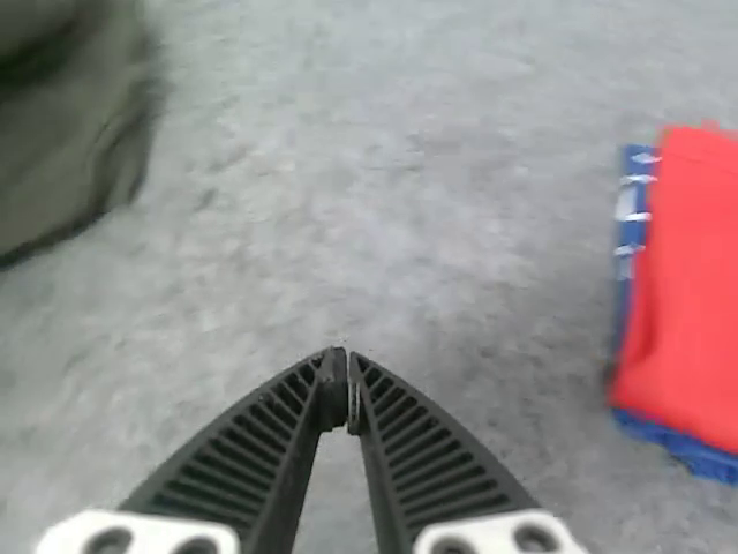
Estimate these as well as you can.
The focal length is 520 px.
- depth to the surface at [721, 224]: 232 millimeters.
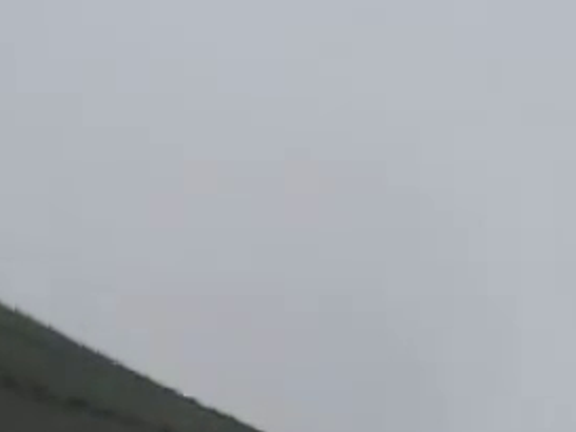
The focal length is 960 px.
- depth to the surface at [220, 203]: 403 millimeters.
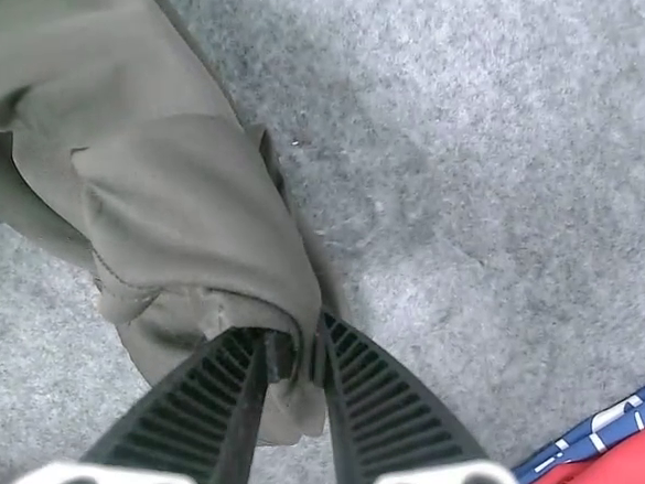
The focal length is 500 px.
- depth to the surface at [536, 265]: 259 millimeters.
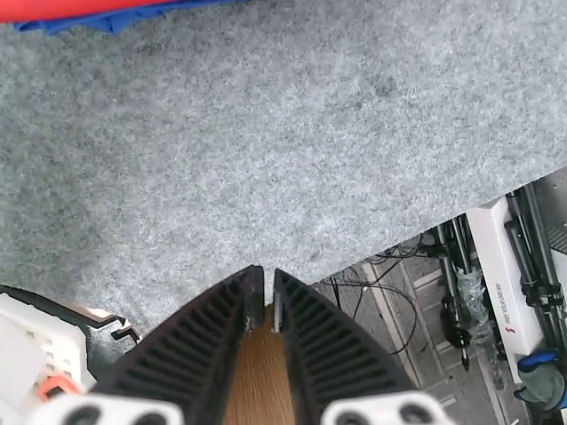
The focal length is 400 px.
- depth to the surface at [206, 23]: 213 millimeters.
